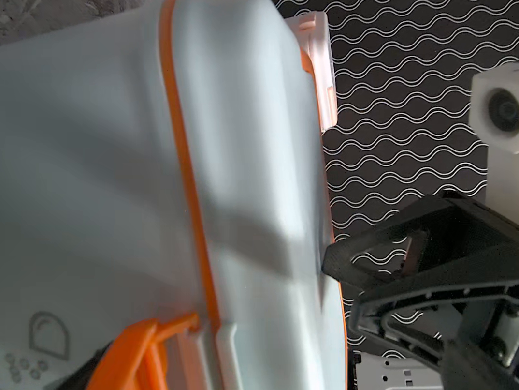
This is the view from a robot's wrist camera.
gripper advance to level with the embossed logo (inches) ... 0.5
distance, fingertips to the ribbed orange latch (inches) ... 1.7
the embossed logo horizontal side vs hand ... left
